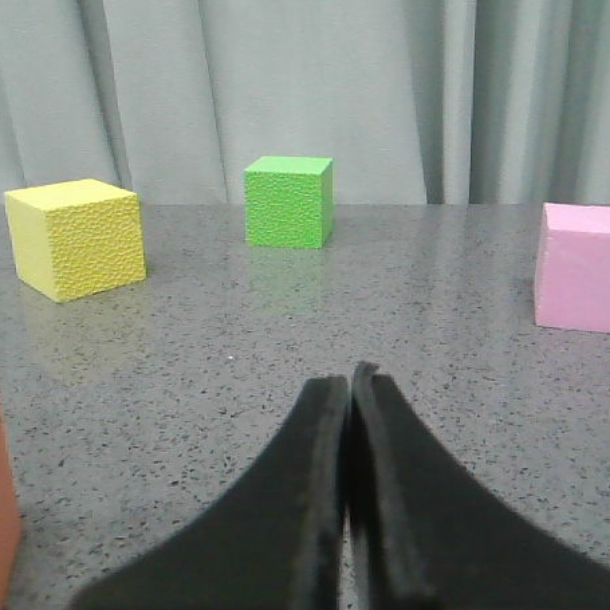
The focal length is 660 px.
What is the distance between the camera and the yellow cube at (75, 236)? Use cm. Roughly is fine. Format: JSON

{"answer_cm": 40}

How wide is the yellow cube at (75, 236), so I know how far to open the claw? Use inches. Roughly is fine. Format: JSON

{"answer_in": 3}

